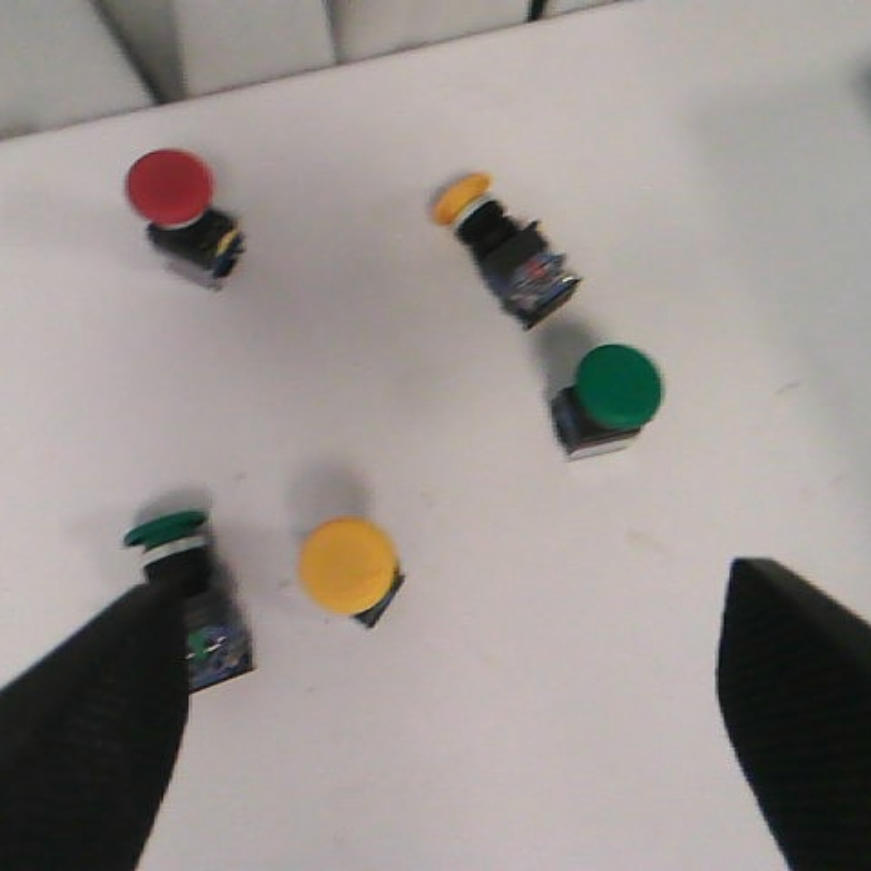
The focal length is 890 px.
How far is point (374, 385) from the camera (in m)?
0.455
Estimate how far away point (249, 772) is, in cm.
39.6
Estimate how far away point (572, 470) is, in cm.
44.6
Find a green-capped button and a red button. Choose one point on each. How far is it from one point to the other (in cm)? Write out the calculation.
Green-capped button: at (617, 380), depth ≈ 38.3 cm
Red button: at (171, 180), depth ≈ 40.3 cm
Offset in the image plane ≈ 21.8 cm
Depth offset = 40.3 − 38.3 = 2.0 cm
Straight-line distance = √(offset in the image plane² + depth offset²) = √(21.8² + 2.0²) = 21.9 cm
